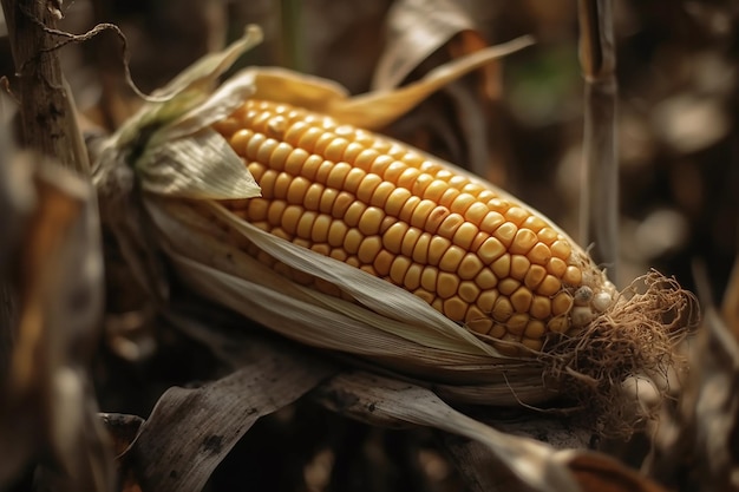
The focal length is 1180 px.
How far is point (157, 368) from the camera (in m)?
0.537
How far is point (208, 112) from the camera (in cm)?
47.9
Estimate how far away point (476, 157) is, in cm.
56.2
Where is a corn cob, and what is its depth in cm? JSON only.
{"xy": [410, 224], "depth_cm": 44.2}
